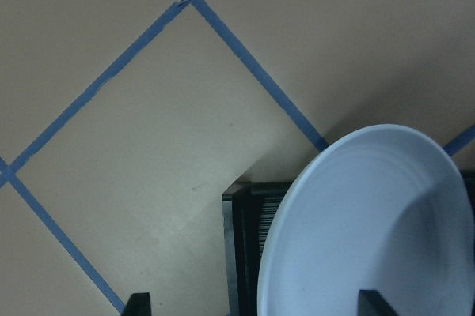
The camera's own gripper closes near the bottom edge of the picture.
- The gripper should point straight at the plate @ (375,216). How far must it move in each in-plane direction in centimetres?
- Right 8.9 cm and up 1.8 cm
- I need the approach-axis distance from the fingertips to the plate. Use centimetres.
- 8.5 cm
